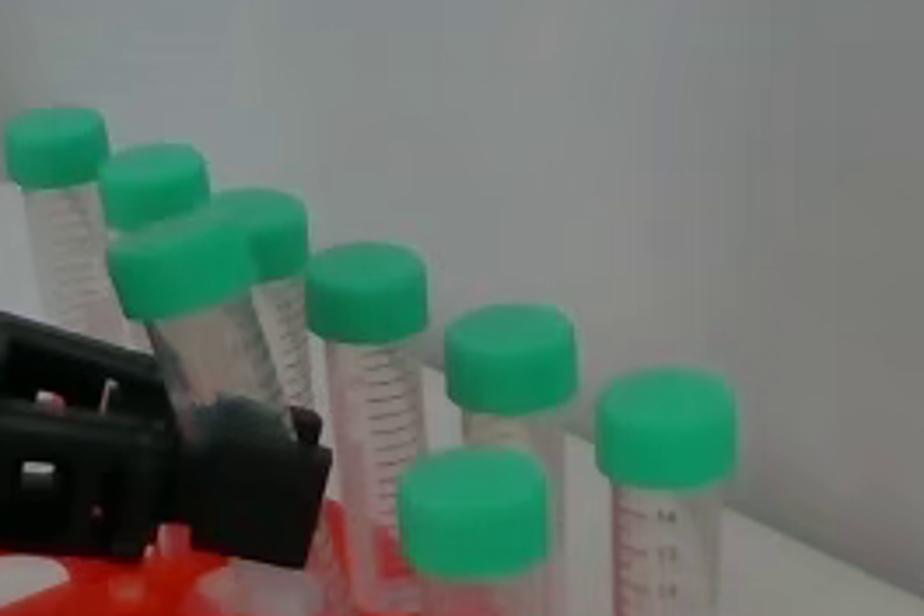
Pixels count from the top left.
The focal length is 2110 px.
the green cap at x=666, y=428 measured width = 2.0 cm
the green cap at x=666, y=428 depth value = 29.5 cm
